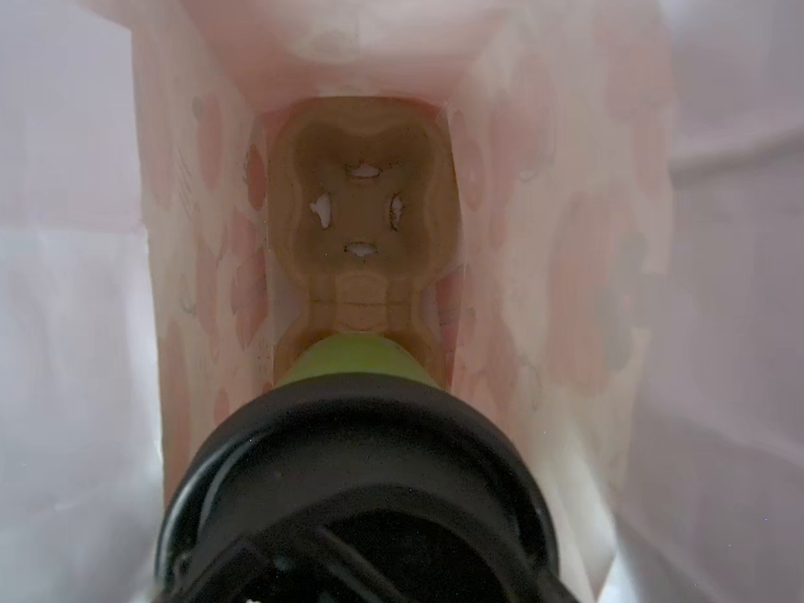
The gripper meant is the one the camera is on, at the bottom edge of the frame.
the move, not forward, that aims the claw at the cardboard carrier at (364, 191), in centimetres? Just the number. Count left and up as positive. [-0.5, 3.6]
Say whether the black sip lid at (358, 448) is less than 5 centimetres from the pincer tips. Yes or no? yes
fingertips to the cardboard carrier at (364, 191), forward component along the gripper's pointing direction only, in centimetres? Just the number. 23.1
